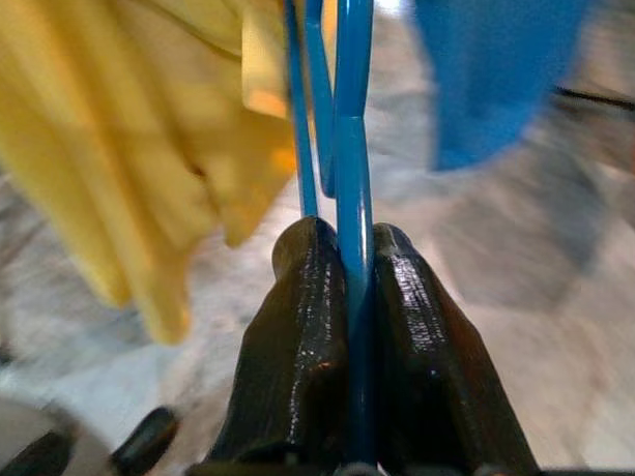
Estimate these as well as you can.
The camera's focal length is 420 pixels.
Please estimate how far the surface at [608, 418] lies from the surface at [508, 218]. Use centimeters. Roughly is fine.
Straight-line distance, the surface at [608, 418] to the surface at [508, 218]: 42cm.
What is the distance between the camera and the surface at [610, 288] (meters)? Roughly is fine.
Relative to the camera, the surface at [610, 288] sits at a depth of 0.86m.
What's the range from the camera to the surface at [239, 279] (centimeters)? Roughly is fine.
Relative to the camera, the surface at [239, 279] sits at a depth of 89cm.
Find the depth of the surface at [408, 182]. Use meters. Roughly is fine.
The camera is separated from the surface at [408, 182] by 1.00m.
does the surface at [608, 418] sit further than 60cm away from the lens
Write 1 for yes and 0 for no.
1
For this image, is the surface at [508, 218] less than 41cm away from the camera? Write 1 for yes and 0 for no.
0
